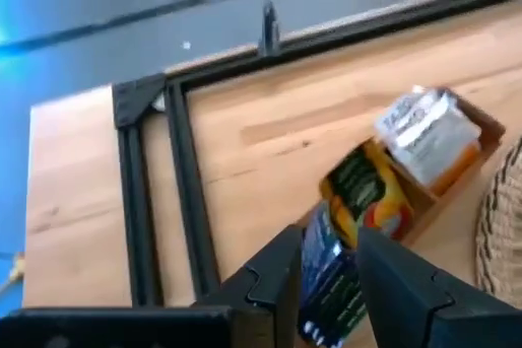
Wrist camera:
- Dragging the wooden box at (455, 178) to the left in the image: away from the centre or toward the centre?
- Toward the centre
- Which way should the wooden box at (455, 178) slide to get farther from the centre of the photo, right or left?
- Right
